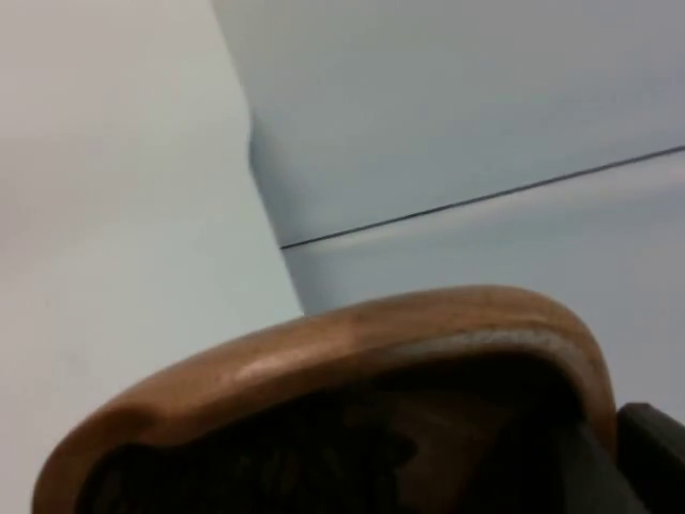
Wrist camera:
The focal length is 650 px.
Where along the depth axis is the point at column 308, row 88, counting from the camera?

That's 0.567 meters.

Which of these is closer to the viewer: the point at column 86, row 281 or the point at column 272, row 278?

The point at column 86, row 281 is closer to the camera.

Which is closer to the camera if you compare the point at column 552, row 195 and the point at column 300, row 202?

The point at column 552, row 195 is nearer the lens.

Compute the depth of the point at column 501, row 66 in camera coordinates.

0.497 meters.

